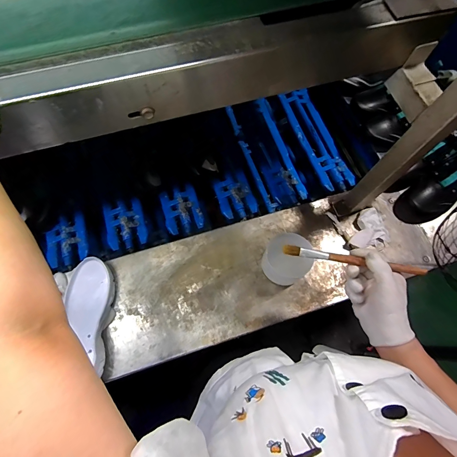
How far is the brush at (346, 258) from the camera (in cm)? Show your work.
Edge pixels: (282, 249), (427, 272)
True span parallel to the image plane ≈ 20.5 cm
Span in pixels = √((427 - 282)² + (272 - 249)²) = 147 px
Focal length ≈ 280 px
Depth = focal length · true span / span in pixels = 280 · 20.5 / 147 = 39.0 cm
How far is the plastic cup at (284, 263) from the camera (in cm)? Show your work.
Edge pixels: (261, 260), (314, 260)
True span parallel to the image plane ≈ 11.0 cm
Span in pixels = 314 - 261 = 53 px
Depth = focal length · true span / span in pixels = 280 · 11.0 / 53 = 58.1 cm
